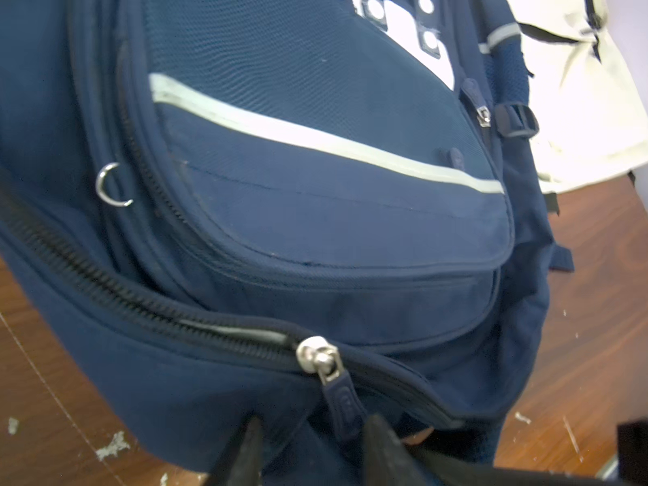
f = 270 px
1. Give me the range from the camera to the spot at <561, 454>. Measure in mm. No need to be exact. Answer in JSON.
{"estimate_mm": 245}
2. What's the spatial distance between the spot at <374, 24> and the spot at <189, 31> (mm)? No need to be exact. Answer in JSON.
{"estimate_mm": 119}
3. Please tell me the depth of the spot at <491, 15> as seen from the camera. Measure in mm. No need to be exact. Answer in JSON.
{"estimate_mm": 262}
4. The spot at <189, 31> is how far from the camera (mm)? No need to be exact. Answer in JSON.
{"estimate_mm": 96}
5. distance from camera to the spot at <219, 131> (mm)? No need to be exact. Answer in JSON.
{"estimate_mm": 95}
